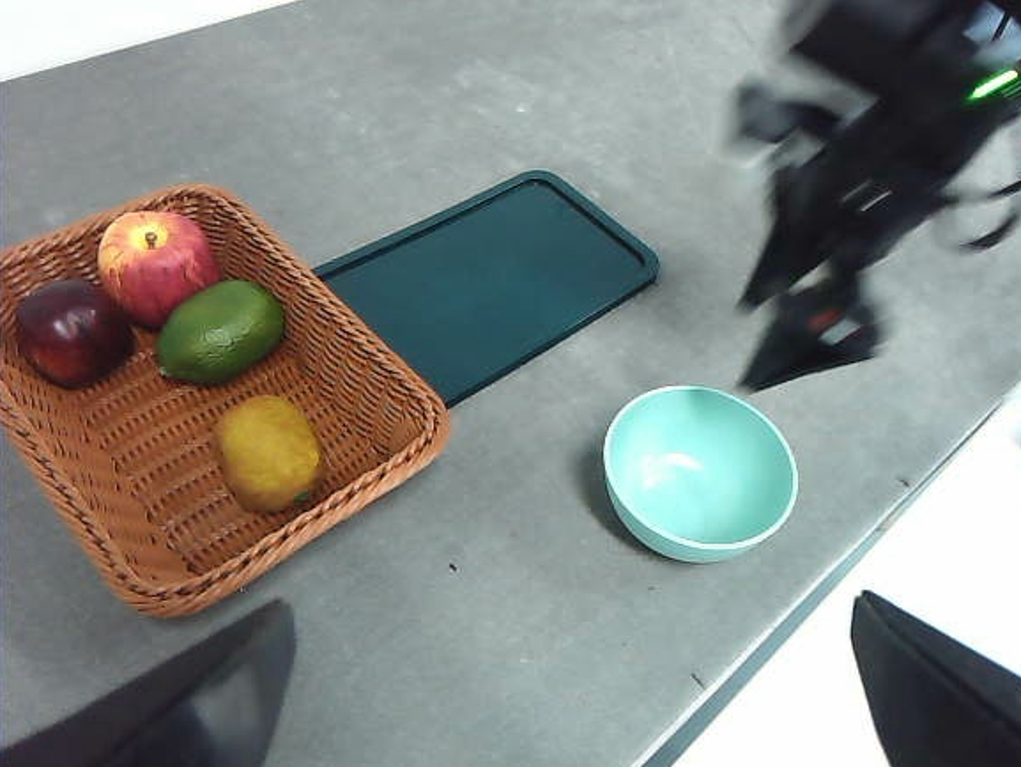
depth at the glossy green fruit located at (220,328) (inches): 19.8
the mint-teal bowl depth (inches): 20.6
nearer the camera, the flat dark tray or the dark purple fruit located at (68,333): dark purple fruit
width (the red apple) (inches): 2.8
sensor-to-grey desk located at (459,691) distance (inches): 17.5
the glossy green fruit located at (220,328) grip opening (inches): 2.2
